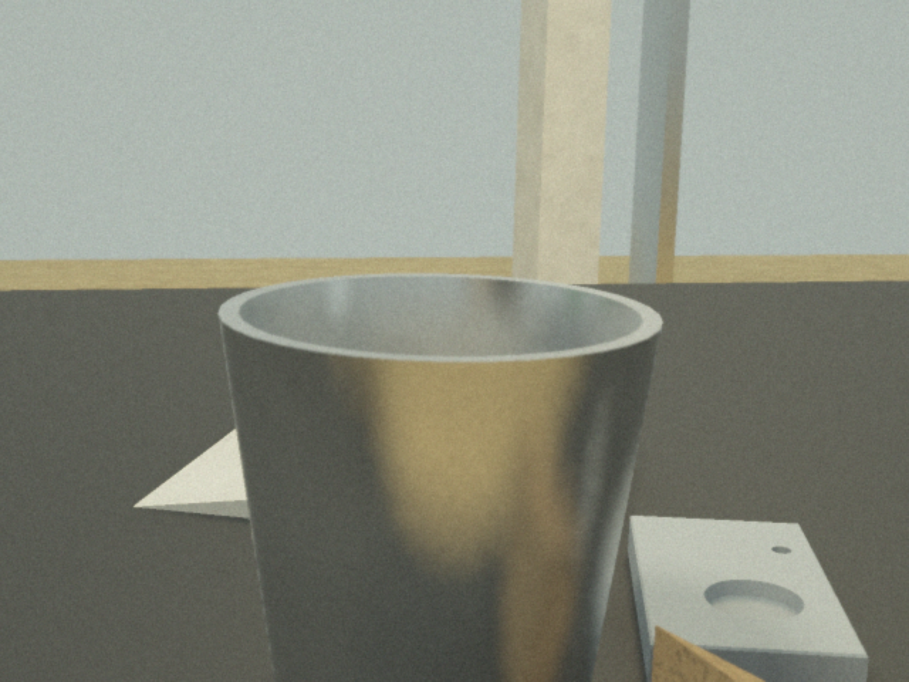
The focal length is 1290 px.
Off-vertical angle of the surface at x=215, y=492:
81 degrees
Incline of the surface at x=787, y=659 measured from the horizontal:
88 degrees
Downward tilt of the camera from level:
13 degrees
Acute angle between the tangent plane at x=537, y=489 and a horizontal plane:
83 degrees
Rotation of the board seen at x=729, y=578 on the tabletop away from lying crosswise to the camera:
86 degrees
